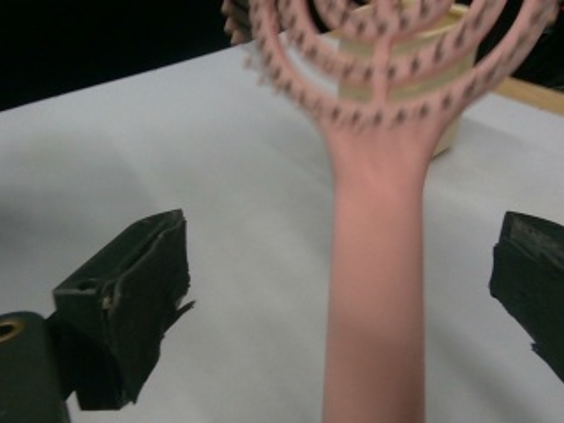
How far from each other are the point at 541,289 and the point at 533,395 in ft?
0.439

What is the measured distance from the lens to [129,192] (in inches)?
12.53

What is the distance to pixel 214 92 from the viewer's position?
45.5cm

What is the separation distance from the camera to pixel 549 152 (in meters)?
0.309

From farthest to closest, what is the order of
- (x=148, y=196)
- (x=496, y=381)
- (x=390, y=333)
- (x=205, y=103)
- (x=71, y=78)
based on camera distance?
1. (x=71, y=78)
2. (x=205, y=103)
3. (x=148, y=196)
4. (x=496, y=381)
5. (x=390, y=333)

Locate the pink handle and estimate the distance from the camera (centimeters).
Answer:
(374, 291), 10.5 centimeters

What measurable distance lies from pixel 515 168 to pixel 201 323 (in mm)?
266

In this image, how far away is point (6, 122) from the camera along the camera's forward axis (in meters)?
0.442

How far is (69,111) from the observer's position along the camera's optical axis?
449mm

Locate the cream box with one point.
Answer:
[437, 80]

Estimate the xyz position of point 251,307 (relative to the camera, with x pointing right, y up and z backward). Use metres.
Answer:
(-0.018, -0.055, -0.223)

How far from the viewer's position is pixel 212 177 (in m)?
0.325

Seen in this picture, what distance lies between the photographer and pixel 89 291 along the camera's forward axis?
62 mm

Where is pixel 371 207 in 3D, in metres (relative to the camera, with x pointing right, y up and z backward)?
(0.025, 0.001, -0.105)

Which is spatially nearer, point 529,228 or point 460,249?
point 529,228

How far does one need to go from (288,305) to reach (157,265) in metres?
0.152

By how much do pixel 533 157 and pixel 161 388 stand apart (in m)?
0.320

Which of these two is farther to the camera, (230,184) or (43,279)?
(230,184)

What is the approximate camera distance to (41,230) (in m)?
0.293
